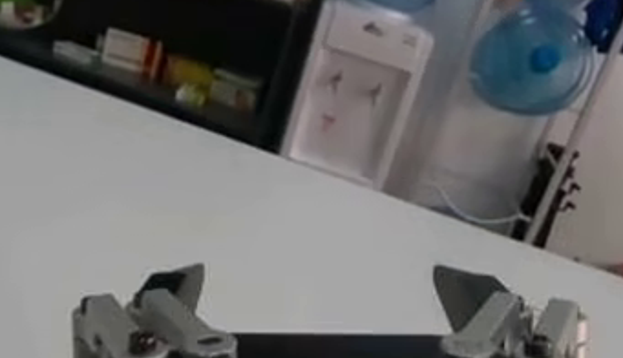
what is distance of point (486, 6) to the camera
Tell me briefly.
Roughly 1480 mm.
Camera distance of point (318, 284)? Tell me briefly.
I'd estimate 468 mm.
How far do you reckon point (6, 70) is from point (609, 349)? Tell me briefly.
Around 663 mm, point to point.
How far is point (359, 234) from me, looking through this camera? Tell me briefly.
Estimated at 562 mm.
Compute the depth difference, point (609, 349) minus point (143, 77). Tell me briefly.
Approximately -1349 mm.
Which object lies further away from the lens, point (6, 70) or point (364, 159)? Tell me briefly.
Point (364, 159) is more distant.
